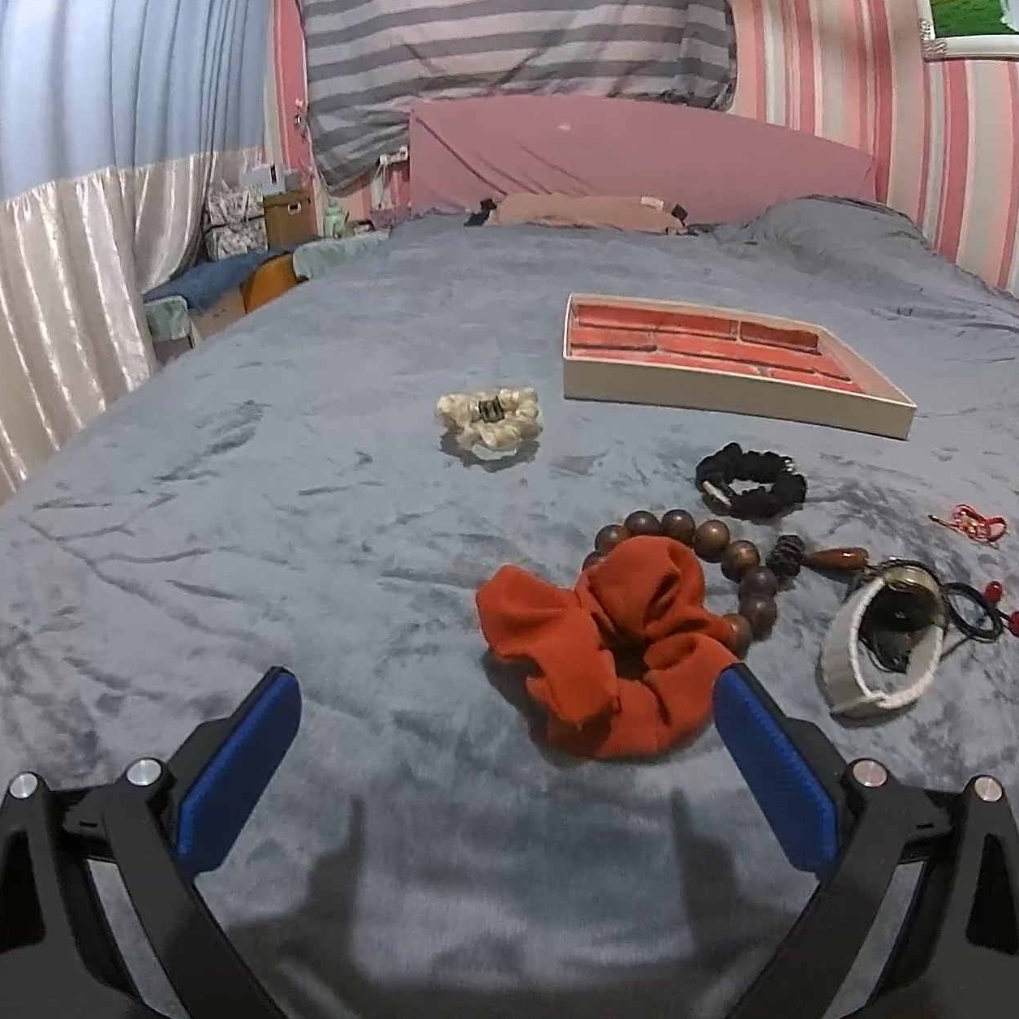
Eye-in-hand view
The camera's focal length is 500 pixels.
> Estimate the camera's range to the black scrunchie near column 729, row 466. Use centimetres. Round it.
28 centimetres or so.
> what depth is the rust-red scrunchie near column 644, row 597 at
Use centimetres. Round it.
Somewhere near 17 centimetres.
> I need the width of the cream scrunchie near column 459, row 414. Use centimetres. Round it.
It measures about 6 centimetres.
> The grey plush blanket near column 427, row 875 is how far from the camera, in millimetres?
It's 130 millimetres away.
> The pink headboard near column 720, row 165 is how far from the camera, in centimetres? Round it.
That's 145 centimetres.
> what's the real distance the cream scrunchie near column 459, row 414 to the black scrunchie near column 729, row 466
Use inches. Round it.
approx 7 inches
